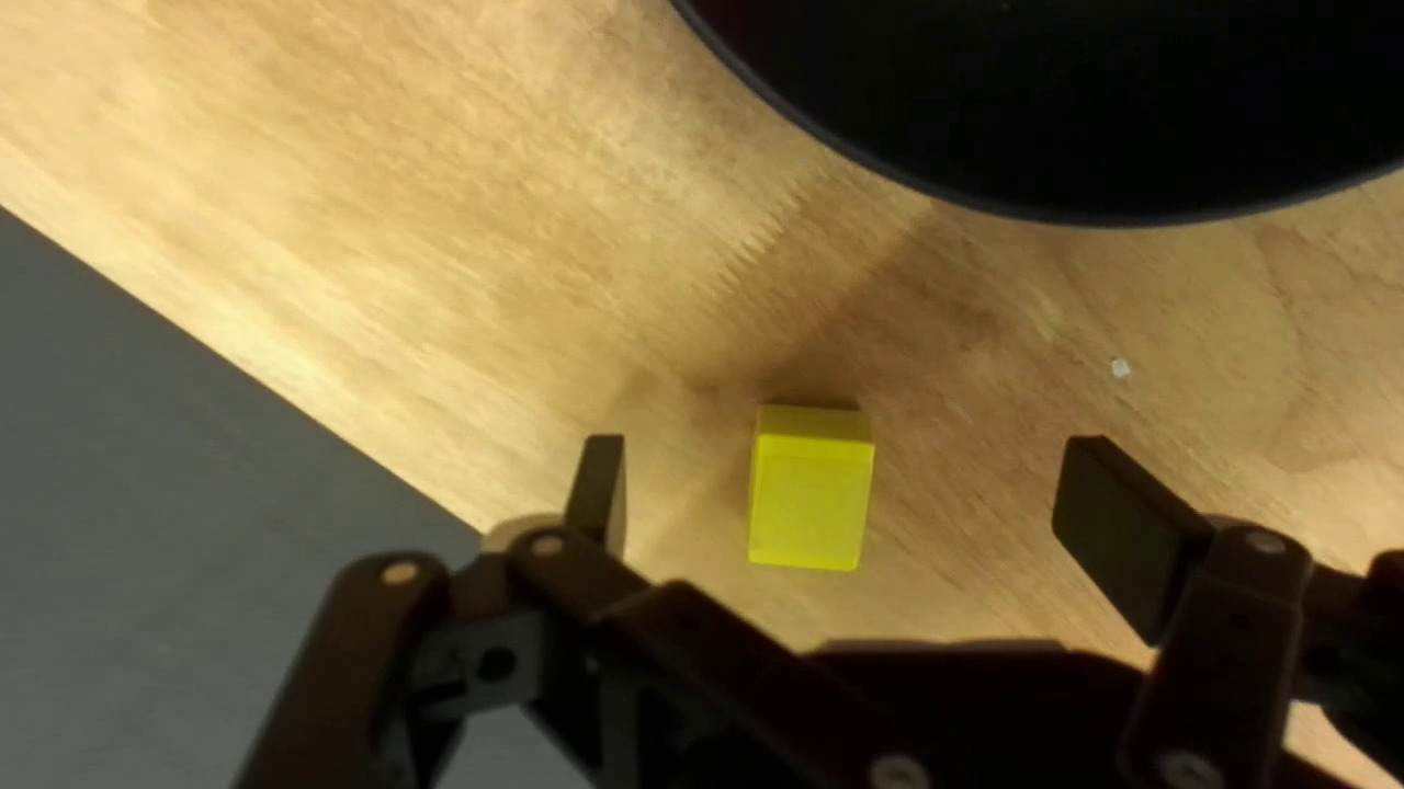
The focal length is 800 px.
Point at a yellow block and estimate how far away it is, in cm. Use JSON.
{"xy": [811, 505], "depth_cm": 19.5}
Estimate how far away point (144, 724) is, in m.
0.275
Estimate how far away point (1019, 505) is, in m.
0.212
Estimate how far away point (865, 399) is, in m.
0.205
